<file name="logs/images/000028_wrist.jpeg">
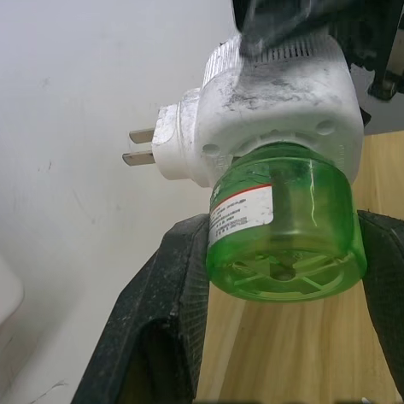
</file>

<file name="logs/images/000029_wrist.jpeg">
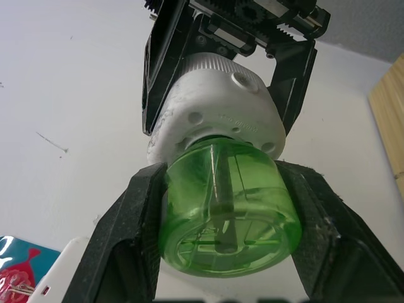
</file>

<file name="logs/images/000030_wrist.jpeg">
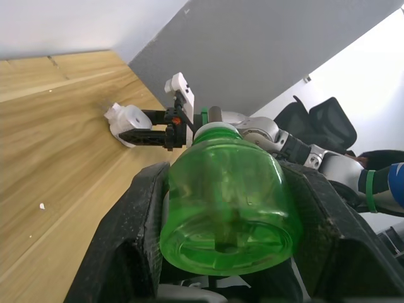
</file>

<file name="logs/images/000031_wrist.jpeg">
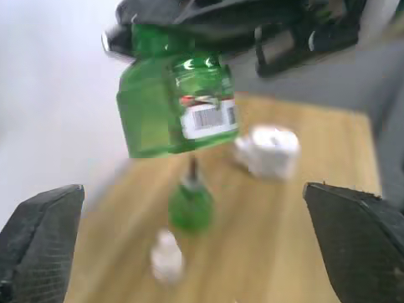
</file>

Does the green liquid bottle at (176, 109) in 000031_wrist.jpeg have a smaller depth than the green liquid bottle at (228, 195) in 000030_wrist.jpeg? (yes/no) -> no
